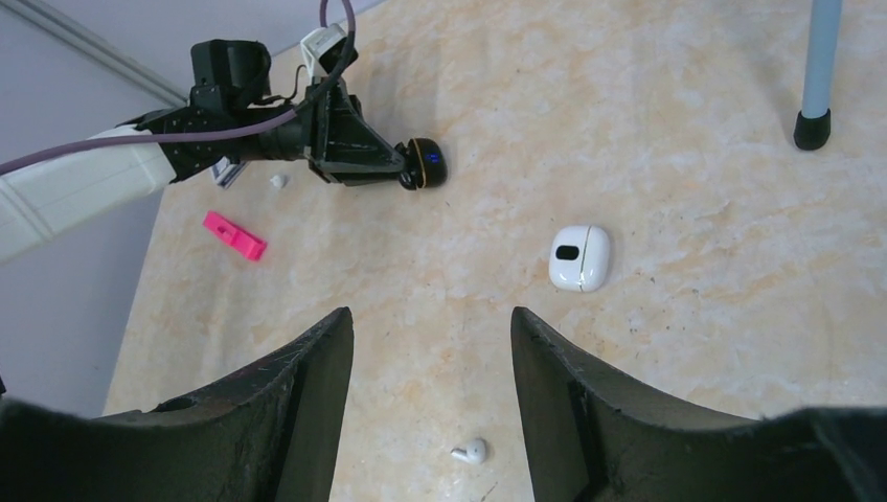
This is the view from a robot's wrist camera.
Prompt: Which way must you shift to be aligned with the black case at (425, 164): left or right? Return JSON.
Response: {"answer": "left"}

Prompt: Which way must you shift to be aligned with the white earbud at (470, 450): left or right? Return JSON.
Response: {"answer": "right"}

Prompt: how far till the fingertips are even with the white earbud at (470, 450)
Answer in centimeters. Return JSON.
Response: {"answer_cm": 3.2}

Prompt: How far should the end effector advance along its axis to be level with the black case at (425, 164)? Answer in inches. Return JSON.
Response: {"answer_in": 11.0}

